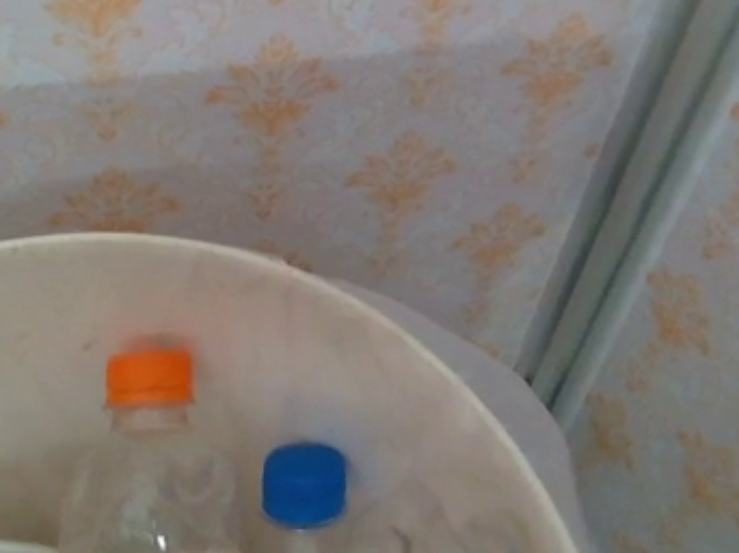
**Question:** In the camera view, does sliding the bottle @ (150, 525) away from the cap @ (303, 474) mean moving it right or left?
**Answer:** left

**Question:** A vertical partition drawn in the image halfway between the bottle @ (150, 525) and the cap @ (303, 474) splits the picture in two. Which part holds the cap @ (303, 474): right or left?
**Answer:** right

